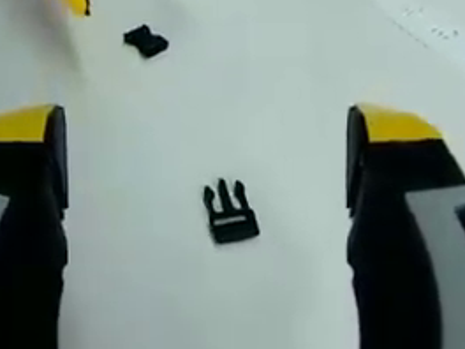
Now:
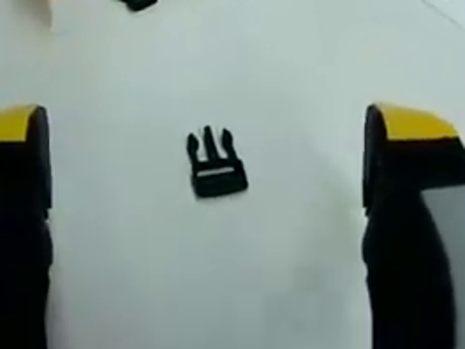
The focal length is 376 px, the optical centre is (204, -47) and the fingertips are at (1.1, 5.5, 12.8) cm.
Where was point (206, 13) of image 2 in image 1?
[211, 52]
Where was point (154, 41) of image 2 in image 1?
[165, 85]
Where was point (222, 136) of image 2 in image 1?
[235, 187]
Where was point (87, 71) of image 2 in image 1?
[103, 116]
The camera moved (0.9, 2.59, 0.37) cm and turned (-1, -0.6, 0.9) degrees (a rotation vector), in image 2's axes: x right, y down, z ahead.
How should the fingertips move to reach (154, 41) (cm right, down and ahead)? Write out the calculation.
Same point in image 1: (165, 85)
Lens distortion: too large to triangulate
Estimated depth ≈ 20.9 cm
Right of the camera ≈ -2.9 cm
Down from the camera ≈ 5.0 cm
Offset = (right, down, depth) - fingertips = (-2.9, 5.0, 20.9) - (1.1, 5.5, 12.8) = (-4.0, -0.5, 8.1) cm
Between the fingers? no
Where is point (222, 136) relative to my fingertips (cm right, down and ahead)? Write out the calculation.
Same point in image 1: (235, 187)
Lens distortion: too large to triangulate
Estimated depth ≈ 14.4 cm
Right of the camera ≈ 0.8 cm
Down from the camera ≈ 7.6 cm
Offset = (right, down, depth) - fingertips = (0.8, 7.6, 14.4) - (1.1, 5.5, 12.8) = (-0.3, 2.1, 1.6) cm
Between the fingers? no
